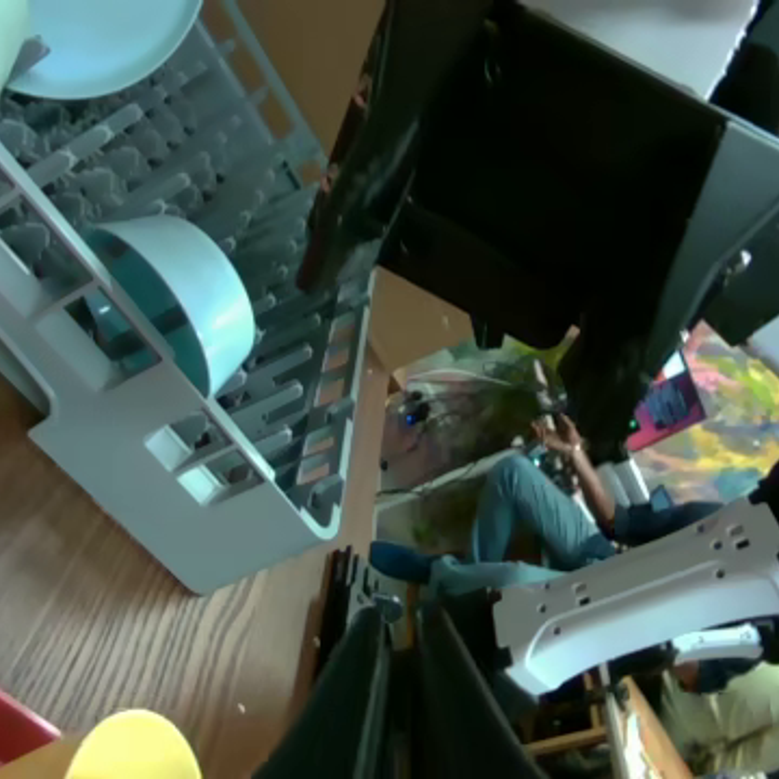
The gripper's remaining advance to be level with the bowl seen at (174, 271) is 27 cm.
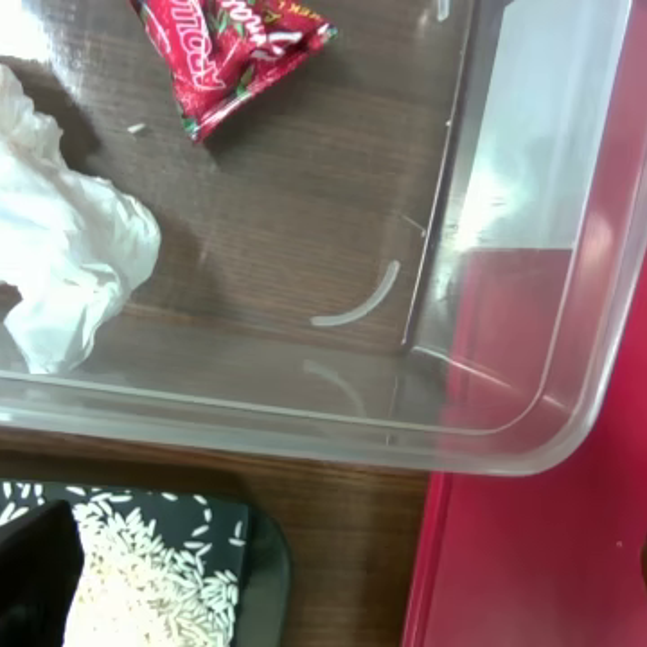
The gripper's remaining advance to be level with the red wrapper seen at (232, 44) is 12 cm.
